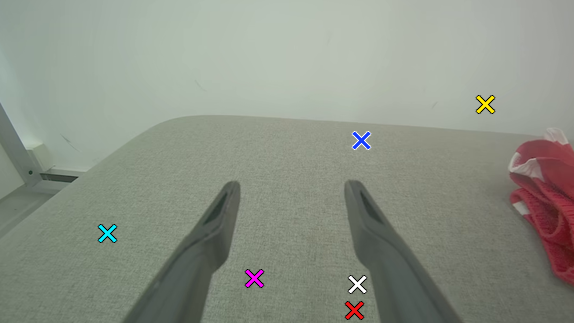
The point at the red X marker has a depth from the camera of 185 millimetres.
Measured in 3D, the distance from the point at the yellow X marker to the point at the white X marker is 648 millimetres.
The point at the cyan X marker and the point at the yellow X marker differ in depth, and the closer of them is the point at the cyan X marker.
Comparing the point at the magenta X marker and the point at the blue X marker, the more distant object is the point at the blue X marker.
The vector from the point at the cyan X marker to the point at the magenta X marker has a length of 155 millimetres.
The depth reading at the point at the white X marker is 201 millimetres.
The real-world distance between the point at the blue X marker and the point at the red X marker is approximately 269 millimetres.
